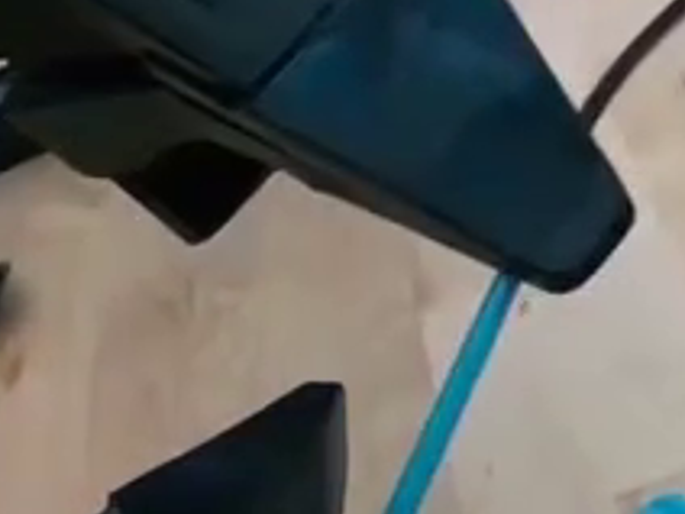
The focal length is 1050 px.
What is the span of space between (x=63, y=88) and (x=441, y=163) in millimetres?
59

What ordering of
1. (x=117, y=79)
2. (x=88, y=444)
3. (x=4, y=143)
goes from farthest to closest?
(x=4, y=143) → (x=88, y=444) → (x=117, y=79)

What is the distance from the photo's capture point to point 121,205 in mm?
516

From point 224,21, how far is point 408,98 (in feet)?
0.07

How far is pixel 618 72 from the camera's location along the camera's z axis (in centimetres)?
40.2

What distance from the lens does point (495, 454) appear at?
1.076 ft

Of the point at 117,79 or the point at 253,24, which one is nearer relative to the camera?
the point at 253,24

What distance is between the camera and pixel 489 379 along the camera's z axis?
0.35 meters

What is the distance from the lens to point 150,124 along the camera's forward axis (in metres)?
0.14

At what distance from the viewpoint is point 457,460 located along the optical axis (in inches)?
13.14

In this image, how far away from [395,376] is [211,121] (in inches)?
10.09

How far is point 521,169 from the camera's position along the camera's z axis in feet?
0.35

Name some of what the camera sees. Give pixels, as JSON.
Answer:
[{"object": "blue handle", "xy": [499, 311]}]

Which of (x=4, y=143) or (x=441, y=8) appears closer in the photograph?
(x=441, y=8)

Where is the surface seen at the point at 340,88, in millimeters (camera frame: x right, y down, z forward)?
(0, -17, 108)

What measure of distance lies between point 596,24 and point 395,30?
360 mm

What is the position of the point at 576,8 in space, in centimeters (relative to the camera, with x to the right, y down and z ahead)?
(10.6, -11.2, 45.8)

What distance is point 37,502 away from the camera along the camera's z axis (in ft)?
1.34
